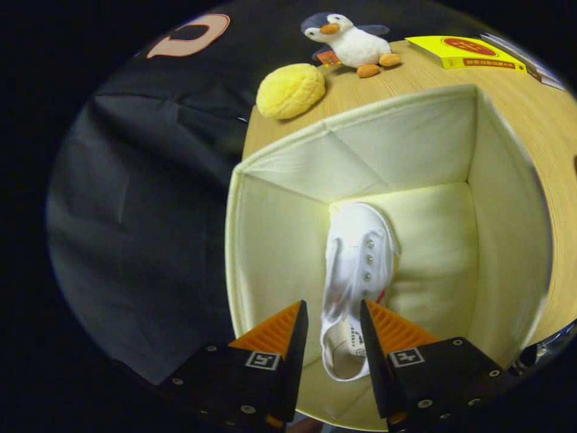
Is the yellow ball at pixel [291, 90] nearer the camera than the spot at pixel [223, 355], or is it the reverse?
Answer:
the spot at pixel [223, 355]
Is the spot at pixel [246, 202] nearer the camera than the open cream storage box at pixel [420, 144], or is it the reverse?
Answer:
the open cream storage box at pixel [420, 144]
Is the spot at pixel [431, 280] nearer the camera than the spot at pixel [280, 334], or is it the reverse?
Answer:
the spot at pixel [280, 334]
